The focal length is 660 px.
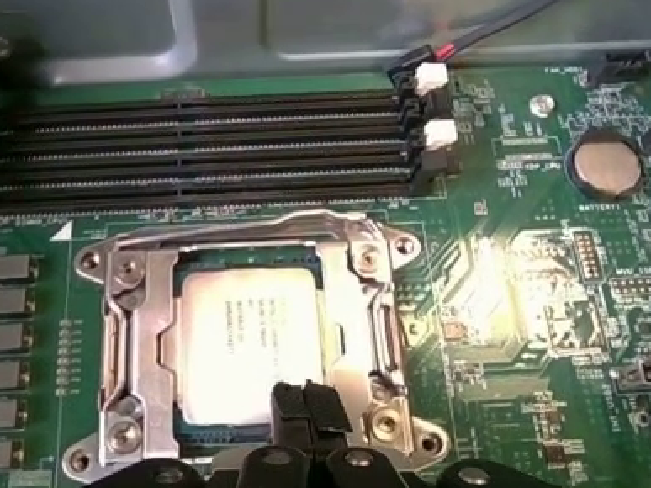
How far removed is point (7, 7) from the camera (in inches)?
7.30

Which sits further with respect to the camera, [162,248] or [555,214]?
[555,214]

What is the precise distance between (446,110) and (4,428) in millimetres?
157

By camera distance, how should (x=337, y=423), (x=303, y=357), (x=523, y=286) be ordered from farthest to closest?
(x=523, y=286), (x=303, y=357), (x=337, y=423)

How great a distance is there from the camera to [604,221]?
0.708 feet

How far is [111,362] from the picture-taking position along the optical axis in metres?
0.183

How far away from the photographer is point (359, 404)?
0.183 m

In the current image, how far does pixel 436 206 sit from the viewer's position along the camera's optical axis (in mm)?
212

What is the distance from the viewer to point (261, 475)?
0.101 m

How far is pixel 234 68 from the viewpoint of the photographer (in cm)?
21.8

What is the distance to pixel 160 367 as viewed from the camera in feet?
0.590

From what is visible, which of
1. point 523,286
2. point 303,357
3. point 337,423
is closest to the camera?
point 337,423

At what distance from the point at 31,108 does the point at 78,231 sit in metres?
0.048

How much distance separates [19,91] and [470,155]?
153mm

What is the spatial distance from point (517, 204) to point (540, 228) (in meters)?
0.010

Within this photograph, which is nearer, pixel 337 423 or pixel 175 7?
pixel 337 423

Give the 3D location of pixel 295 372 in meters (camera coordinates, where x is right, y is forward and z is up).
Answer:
(-0.009, 0.183, -0.035)

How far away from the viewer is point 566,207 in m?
0.216

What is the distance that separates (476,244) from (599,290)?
0.038 m

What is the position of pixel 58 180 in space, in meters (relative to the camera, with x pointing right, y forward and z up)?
(-0.085, 0.201, 0.020)

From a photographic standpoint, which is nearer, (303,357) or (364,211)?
(303,357)

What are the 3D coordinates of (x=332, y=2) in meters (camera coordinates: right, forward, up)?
(0.002, 0.194, 0.072)

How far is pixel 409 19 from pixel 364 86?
2.8 cm
